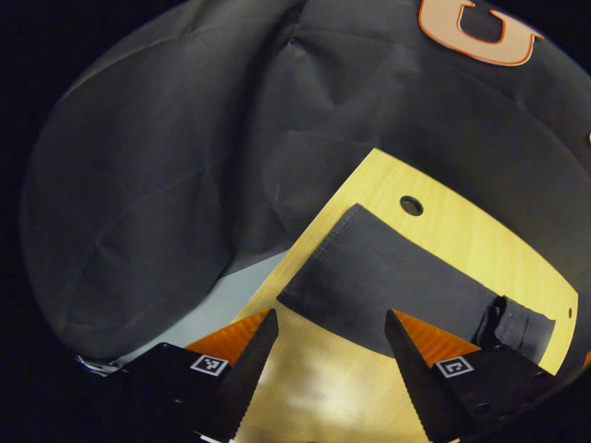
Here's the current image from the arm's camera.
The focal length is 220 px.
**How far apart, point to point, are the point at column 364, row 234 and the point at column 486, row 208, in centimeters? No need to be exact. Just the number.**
42

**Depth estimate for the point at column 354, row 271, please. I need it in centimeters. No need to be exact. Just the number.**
28

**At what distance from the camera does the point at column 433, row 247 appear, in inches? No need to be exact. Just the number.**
13

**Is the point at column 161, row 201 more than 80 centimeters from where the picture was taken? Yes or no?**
no

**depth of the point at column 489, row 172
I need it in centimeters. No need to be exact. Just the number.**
34

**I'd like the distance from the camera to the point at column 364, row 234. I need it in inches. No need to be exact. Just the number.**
13

